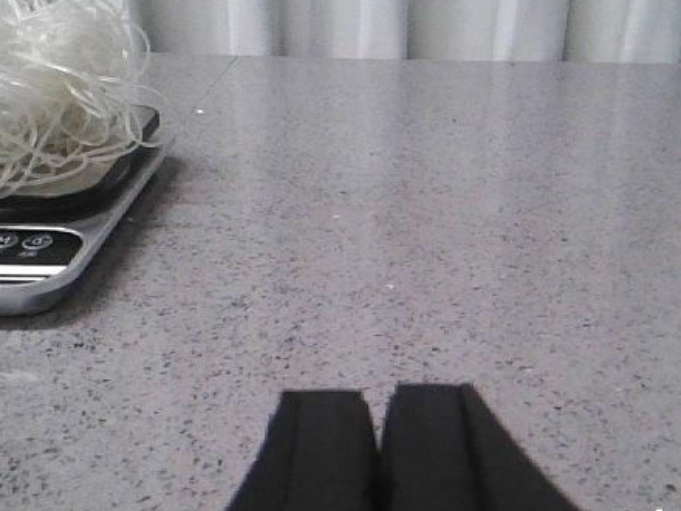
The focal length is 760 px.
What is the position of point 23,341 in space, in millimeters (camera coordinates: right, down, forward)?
(-122, 33, 300)

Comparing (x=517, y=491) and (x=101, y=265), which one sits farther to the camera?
(x=101, y=265)

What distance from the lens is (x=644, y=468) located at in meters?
0.238

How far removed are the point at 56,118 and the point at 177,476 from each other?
0.199 m

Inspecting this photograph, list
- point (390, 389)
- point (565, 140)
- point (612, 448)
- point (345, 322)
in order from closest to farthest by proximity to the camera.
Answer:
point (612, 448)
point (390, 389)
point (345, 322)
point (565, 140)

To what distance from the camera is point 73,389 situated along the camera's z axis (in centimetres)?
27.3

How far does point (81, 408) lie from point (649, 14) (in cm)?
66.6

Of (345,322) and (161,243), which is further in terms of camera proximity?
(161,243)

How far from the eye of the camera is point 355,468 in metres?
0.087

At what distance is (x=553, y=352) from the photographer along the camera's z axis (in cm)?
29.4

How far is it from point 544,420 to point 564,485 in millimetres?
30

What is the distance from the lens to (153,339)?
0.301 meters

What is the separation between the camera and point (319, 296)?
33.1cm

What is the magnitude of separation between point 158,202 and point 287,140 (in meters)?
0.127

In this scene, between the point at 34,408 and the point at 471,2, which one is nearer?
the point at 34,408

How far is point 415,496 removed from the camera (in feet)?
0.275

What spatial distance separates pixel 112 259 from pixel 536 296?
195 millimetres

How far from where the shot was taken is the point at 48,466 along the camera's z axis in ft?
0.785

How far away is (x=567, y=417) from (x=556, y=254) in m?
0.125

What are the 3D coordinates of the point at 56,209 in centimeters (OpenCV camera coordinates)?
(-12.6, -2.0, 34.4)

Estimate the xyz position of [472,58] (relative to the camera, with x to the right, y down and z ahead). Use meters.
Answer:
(0.134, -0.200, 0.765)

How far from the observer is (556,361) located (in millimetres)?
289

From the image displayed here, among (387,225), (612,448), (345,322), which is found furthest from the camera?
(387,225)
